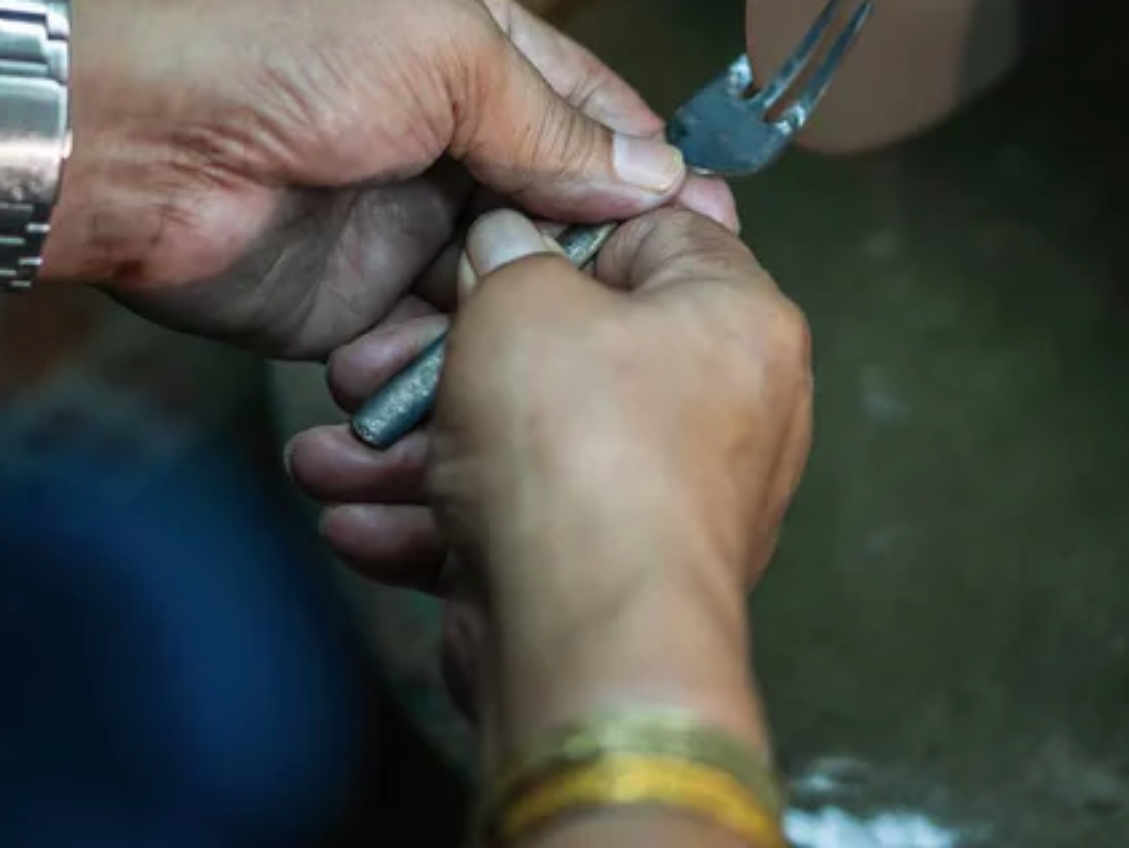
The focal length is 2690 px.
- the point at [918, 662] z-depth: 729mm
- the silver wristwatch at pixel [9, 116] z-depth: 515mm
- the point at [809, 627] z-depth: 737mm
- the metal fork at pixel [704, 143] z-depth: 595mm
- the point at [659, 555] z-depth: 454mm
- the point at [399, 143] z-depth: 555mm
